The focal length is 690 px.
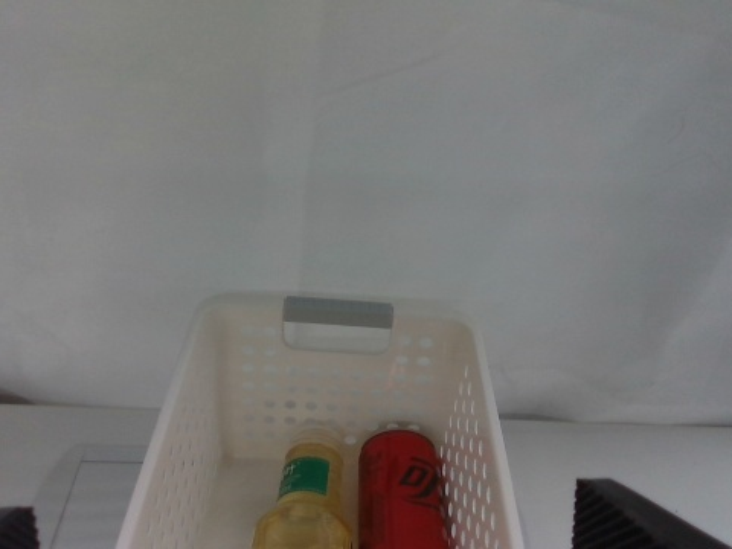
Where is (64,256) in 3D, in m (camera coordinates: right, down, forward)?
(-0.211, -0.012, 0.478)

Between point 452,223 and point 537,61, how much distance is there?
116 millimetres

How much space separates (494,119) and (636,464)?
29.2cm

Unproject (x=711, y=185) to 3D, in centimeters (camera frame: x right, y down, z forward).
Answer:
(22.1, -5.7, 45.1)

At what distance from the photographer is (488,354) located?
0.544 meters

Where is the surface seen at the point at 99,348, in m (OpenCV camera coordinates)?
(-0.208, 0.058, 0.534)

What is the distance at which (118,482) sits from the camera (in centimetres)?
49.9

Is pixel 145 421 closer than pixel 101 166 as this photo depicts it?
No

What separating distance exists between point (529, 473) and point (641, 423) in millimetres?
118

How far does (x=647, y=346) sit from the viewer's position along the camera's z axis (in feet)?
1.799

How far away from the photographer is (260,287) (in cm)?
49.2

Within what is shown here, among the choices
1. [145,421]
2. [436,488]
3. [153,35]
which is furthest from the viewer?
[145,421]

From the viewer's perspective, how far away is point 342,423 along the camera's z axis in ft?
1.685

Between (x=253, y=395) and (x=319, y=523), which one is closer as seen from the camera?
(x=319, y=523)

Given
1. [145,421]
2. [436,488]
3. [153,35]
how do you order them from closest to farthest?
[153,35] → [436,488] → [145,421]

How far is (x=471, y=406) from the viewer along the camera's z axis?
0.411 m

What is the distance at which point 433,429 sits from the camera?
49.7cm

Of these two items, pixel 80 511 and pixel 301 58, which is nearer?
pixel 301 58

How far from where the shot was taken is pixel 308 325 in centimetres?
49.4

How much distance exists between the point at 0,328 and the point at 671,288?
50.4 cm

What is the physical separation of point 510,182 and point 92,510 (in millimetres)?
363

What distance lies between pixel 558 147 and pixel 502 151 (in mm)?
34

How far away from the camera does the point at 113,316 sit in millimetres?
513
